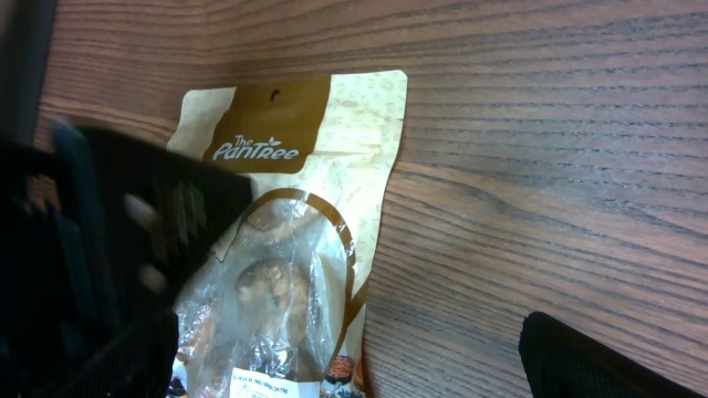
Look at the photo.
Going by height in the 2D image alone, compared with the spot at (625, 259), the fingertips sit lower.
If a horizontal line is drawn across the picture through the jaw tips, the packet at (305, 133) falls above it.
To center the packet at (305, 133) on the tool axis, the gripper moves 0.025 meters left and 0.022 meters up.
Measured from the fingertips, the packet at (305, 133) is 0.125 meters away.
